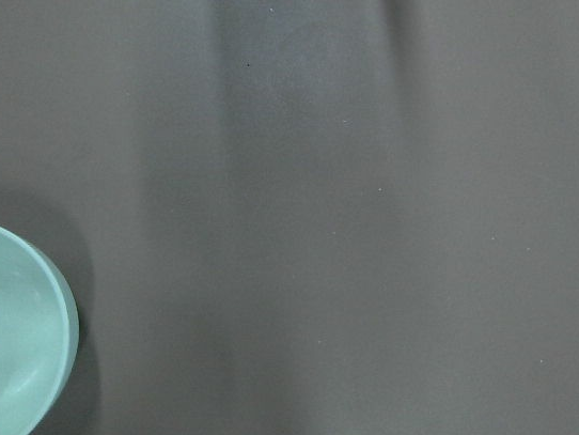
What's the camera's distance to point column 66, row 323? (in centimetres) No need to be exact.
Approximately 28 cm.

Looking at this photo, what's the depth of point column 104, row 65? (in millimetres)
Approximately 346 mm.

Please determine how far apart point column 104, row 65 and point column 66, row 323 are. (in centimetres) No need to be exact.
They're about 18 cm apart.

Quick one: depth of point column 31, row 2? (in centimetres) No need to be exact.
Its depth is about 35 cm.

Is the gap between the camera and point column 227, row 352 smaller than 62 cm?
Yes.

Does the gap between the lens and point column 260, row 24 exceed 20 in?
No.

